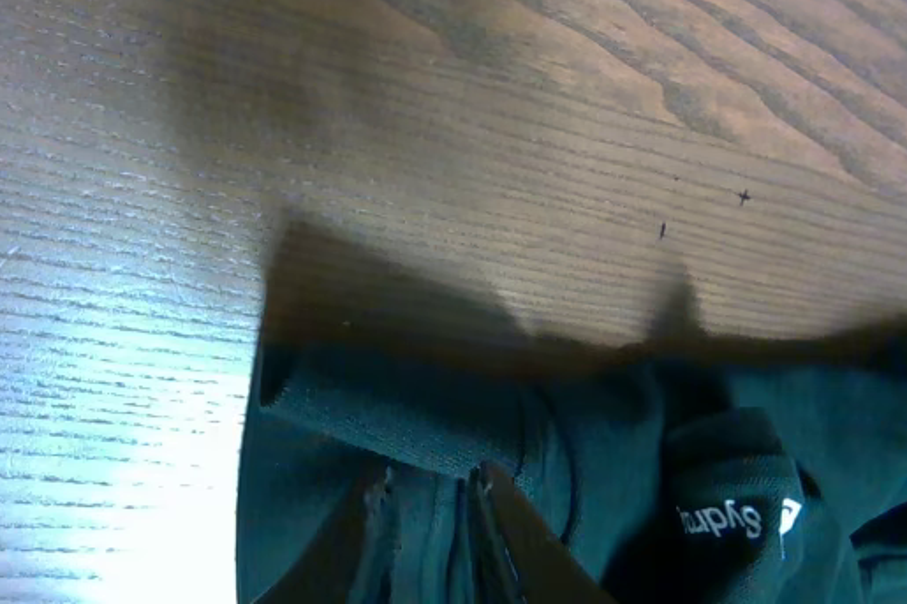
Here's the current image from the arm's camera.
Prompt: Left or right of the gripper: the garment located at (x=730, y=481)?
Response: right

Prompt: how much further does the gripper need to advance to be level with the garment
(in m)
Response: approximately 0.064 m

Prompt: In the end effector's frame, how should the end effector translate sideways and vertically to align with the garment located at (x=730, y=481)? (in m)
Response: 0.094 m right, 0.062 m down

